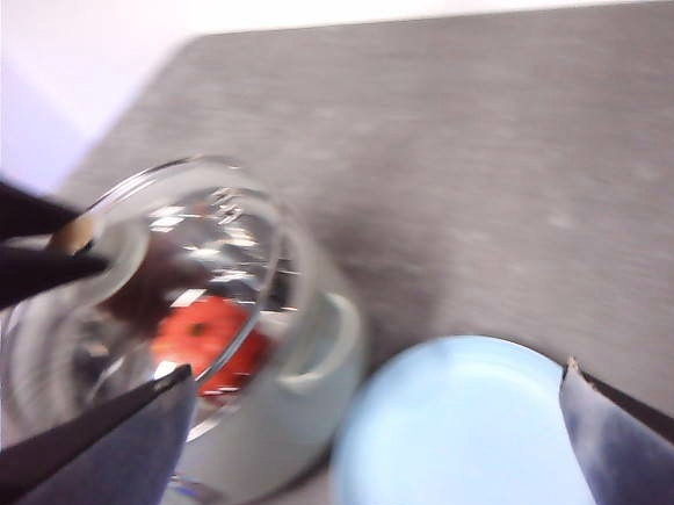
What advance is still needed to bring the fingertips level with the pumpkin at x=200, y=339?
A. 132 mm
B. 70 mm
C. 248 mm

C.

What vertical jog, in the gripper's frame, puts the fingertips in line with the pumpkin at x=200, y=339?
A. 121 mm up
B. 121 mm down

B.

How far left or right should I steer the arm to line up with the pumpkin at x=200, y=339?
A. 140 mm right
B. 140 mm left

B.

